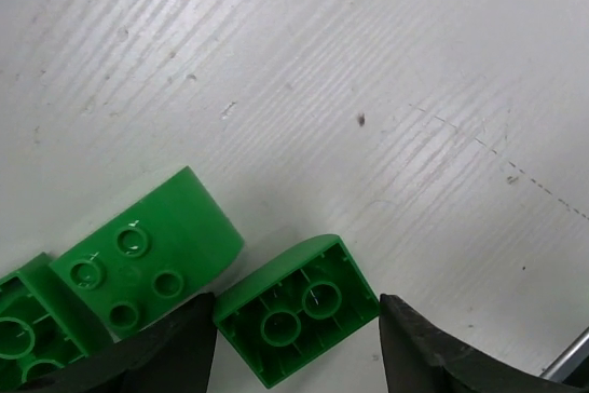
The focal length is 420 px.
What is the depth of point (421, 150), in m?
0.15
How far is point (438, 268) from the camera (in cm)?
16.8
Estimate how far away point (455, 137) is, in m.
0.15
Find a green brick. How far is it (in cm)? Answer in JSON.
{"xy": [307, 299], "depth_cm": 13.5}
